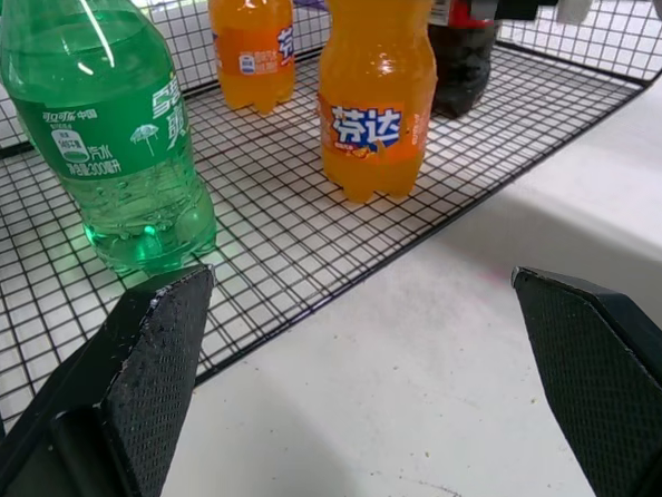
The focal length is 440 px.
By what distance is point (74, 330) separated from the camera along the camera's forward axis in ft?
0.676

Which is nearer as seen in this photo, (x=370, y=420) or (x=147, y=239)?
(x=370, y=420)

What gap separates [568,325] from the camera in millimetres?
81

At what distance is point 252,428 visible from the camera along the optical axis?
0.168 meters

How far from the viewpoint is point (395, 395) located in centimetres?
17.8

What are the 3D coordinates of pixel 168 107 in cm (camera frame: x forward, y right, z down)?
(18.1, -6.8, -5.9)

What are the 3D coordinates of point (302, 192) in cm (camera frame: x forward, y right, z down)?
(28.2, -1.8, -3.6)

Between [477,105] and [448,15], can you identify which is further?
[477,105]

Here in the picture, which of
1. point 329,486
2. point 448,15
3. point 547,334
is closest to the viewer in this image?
point 547,334

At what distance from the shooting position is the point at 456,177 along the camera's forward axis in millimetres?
288

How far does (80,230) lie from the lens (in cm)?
25.8

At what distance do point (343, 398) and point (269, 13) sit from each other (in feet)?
0.889

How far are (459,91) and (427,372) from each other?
227 millimetres

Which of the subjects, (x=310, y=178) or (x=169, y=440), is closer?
(x=169, y=440)

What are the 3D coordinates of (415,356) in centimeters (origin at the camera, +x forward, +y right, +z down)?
(19.1, 3.6, 4.7)

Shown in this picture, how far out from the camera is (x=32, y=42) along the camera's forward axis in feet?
0.518

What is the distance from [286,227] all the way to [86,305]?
0.113 m

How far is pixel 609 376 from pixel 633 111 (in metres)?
0.355

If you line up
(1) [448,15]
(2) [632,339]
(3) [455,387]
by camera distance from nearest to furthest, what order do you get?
(2) [632,339], (3) [455,387], (1) [448,15]

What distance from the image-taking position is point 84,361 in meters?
0.062

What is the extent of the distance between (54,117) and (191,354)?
129 mm

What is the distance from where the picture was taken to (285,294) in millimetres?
219
